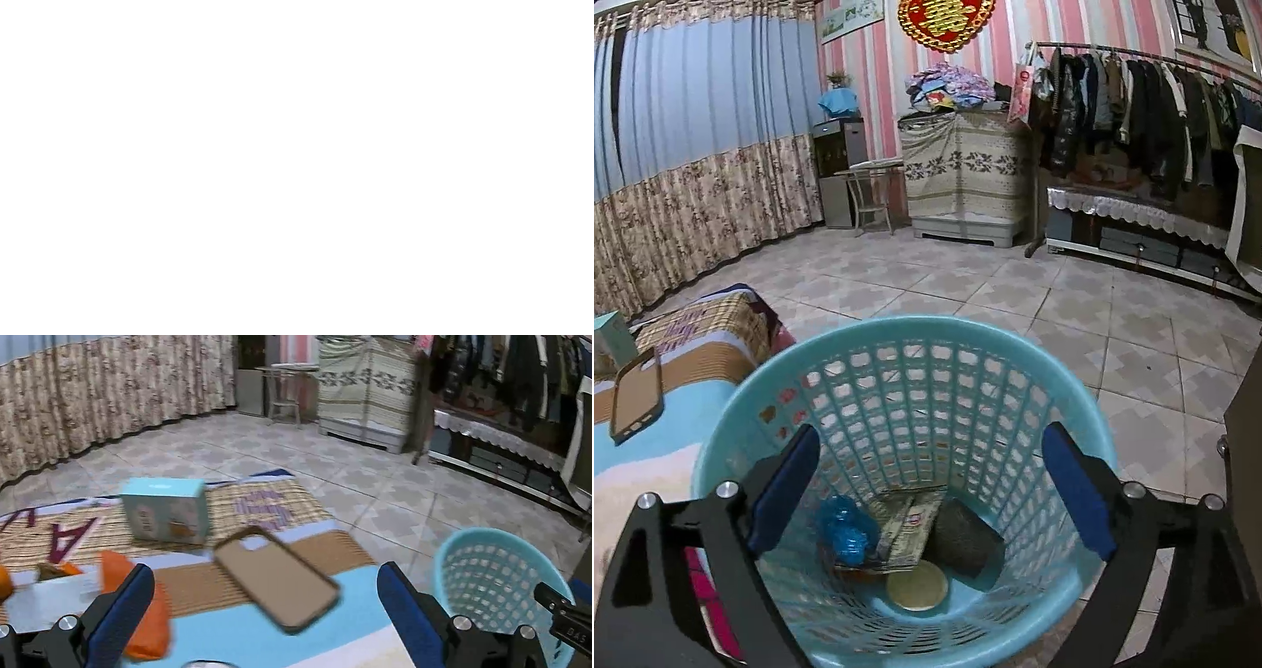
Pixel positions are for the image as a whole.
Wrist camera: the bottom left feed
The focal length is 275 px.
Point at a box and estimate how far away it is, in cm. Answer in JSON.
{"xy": [165, 514], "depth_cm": 31.3}
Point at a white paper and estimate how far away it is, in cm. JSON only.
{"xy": [47, 596], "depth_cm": 19.1}
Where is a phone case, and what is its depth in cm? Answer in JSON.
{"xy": [276, 578], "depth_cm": 27.6}
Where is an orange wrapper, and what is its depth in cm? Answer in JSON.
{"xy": [152, 634], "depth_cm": 20.3}
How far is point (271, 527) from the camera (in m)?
0.358
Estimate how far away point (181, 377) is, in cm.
247.3
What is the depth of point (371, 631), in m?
0.212
